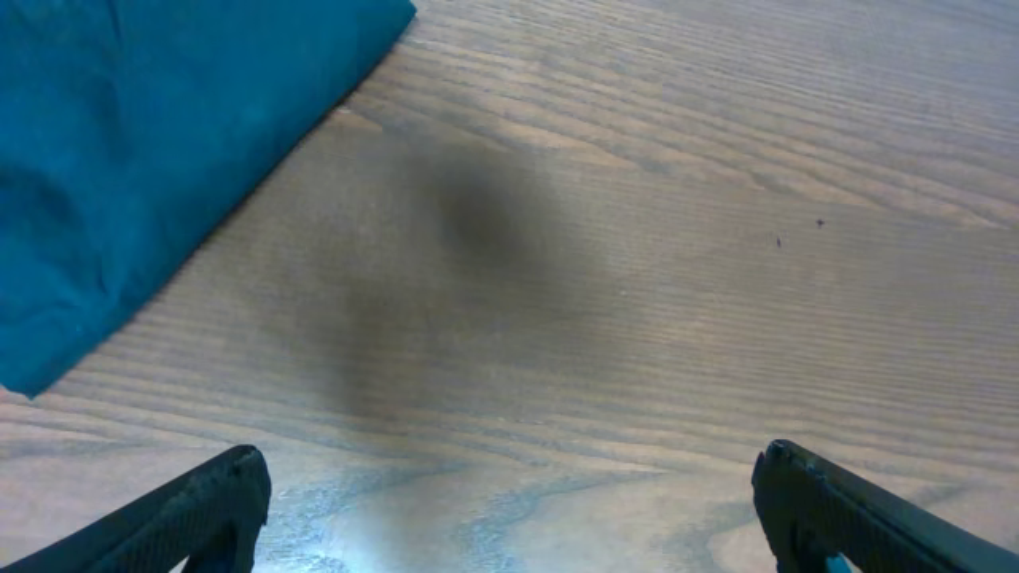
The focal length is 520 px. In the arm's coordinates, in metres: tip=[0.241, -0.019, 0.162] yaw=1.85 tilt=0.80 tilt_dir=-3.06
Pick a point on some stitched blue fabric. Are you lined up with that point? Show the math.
Stitched blue fabric: at (164, 93)
Spot straight below the gripper: (438, 461)
Offset right in the picture: about -0.143 m
Offset up in the picture: about 0.164 m
Picture right, in the arm's axes = (cos(yaw), sin(yaw)) = (cos(1.85), sin(1.85)) = (-0.276, 0.961)
Picture up, in the arm's axes = (-sin(yaw), cos(yaw)) = (-0.961, -0.276)
Move = offset right * picture right + offset up * picture up = -0.143 * (-0.276, 0.961) + 0.164 * (-0.961, -0.276) = (-0.118, -0.183) m
Target = tip + move = (0.241, -0.019) + (-0.118, -0.183) = (0.123, -0.202) m
Length of the move = sqrt((-0.118)^2 + (-0.183)^2) = 0.218 m
Lined up (within 0.02 m)? 0.218 >= 0.02, so no
